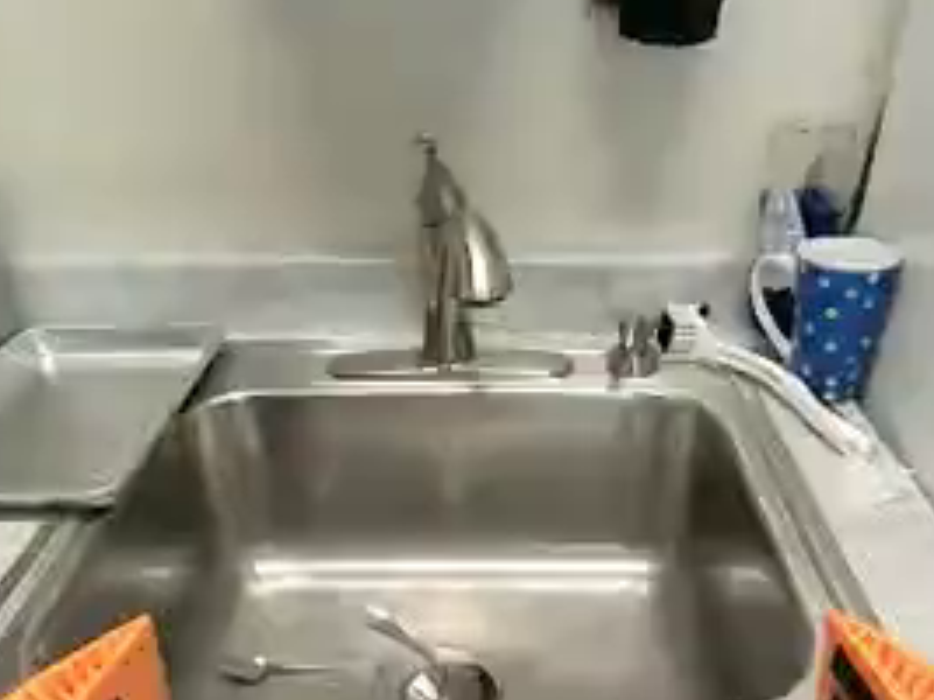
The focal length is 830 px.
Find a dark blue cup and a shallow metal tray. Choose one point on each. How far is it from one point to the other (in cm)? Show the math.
Dark blue cup: pixel (844, 274), depth ≈ 69.3 cm
Shallow metal tray: pixel (50, 421), depth ≈ 75.8 cm
Offset across the image ≈ 71.0 cm
Depth offset = 75.8 - 69.3 = 6.5 cm
Total distance = sqrt(offset across the image^2 + depth offset^2) = sqrt(71.0^2 + 6.5^2) = 71.3 cm
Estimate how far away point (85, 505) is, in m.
0.644
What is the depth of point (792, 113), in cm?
79.1
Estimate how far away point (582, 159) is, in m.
0.823
